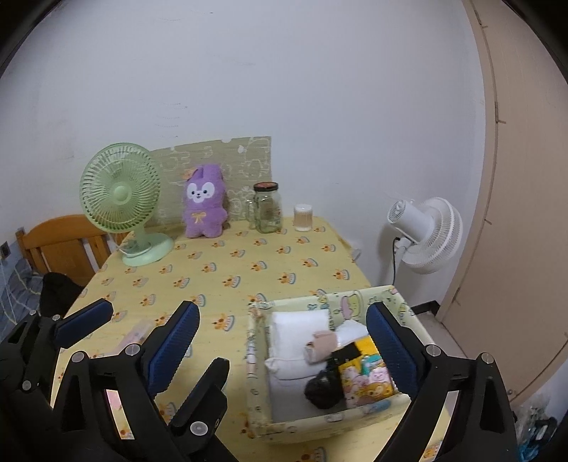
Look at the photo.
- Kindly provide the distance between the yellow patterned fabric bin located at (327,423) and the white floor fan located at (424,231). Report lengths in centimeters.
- 68.6 centimeters
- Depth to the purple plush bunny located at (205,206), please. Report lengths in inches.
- 23.4 inches
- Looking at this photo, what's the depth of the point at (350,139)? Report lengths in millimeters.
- 648 millimeters
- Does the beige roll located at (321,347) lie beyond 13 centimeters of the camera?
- yep
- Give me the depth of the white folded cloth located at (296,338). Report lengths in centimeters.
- 23.4 centimeters
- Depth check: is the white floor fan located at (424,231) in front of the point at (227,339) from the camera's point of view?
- nope
